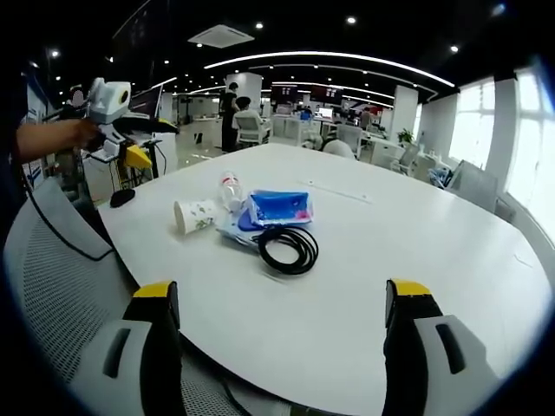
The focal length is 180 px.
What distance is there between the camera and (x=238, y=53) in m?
3.566

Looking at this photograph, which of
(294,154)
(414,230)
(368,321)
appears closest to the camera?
(368,321)

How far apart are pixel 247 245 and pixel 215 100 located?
5968mm

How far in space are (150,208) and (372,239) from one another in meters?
0.585

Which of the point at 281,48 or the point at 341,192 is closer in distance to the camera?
the point at 341,192

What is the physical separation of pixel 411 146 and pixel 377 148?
0.621 metres

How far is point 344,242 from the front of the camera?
37.4 cm

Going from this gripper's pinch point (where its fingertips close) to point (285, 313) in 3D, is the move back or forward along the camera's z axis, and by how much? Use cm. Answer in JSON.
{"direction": "forward", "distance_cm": 9.6}

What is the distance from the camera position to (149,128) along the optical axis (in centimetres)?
26.5

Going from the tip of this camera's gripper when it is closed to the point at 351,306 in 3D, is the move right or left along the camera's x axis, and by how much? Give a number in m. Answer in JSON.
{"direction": "right", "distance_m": 0.096}

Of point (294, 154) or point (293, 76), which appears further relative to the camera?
point (293, 76)

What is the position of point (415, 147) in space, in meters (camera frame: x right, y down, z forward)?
(1.993, -0.844, 2.082)

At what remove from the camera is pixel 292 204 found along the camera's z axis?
1.382 ft

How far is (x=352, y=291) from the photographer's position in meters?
0.259

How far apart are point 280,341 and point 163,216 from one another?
0.393 metres

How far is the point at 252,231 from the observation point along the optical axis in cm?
37.5

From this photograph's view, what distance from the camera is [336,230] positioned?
414 millimetres

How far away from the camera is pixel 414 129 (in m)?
3.966

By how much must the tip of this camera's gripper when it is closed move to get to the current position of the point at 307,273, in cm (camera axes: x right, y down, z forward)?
(3.3, 6.2, 16.7)

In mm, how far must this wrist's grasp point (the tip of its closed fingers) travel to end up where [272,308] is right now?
139

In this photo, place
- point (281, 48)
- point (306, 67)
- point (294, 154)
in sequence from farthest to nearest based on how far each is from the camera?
1. point (306, 67)
2. point (281, 48)
3. point (294, 154)

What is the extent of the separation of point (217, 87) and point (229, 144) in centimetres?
294.1

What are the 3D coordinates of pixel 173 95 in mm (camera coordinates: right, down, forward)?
(-3565, -3618, 4506)

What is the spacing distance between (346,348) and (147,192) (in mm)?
658

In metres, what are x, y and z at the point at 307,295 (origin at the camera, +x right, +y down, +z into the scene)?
(0.040, 0.138, 0.254)

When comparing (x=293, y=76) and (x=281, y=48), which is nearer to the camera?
(x=281, y=48)

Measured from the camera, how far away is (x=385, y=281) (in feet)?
0.904
